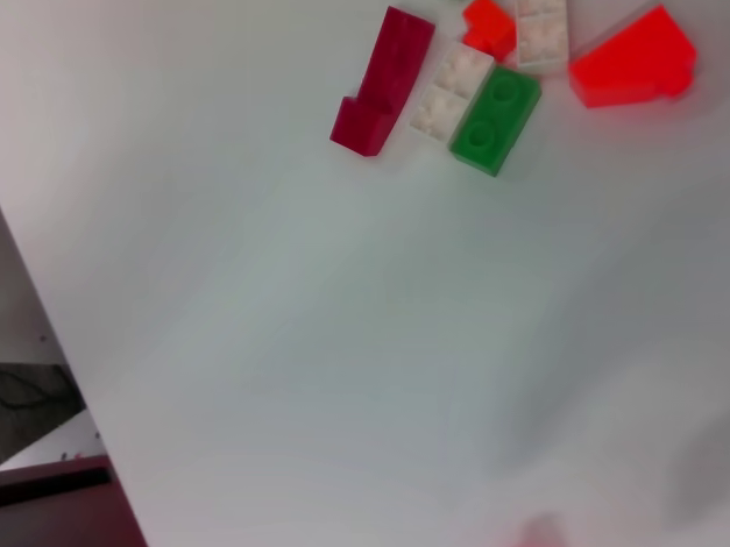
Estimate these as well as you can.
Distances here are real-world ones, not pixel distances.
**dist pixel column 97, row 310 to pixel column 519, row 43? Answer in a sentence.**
Taking depth into account, pixel column 97, row 310 and pixel column 519, row 43 are 18.5 centimetres apart.

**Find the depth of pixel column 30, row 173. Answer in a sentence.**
The camera is separated from pixel column 30, row 173 by 29.7 centimetres.

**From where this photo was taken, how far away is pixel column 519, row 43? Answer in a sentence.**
Relative to the camera, pixel column 519, row 43 sits at a depth of 22.8 centimetres.

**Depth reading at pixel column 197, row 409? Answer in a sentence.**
The range from the camera to pixel column 197, row 409 is 25.7 centimetres.

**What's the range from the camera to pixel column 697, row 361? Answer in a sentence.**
In camera coordinates, pixel column 697, row 361 has a depth of 20.7 centimetres.

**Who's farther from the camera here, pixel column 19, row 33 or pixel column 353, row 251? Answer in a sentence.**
Ranking pixel column 19, row 33 and pixel column 353, row 251 by depth, the farther comes out as pixel column 19, row 33.

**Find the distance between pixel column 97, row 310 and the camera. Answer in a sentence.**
The range from the camera to pixel column 97, row 310 is 27.8 centimetres.

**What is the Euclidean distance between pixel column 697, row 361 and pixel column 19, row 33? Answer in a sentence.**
Between pixel column 697, row 361 and pixel column 19, row 33, the distance is 29.7 centimetres.

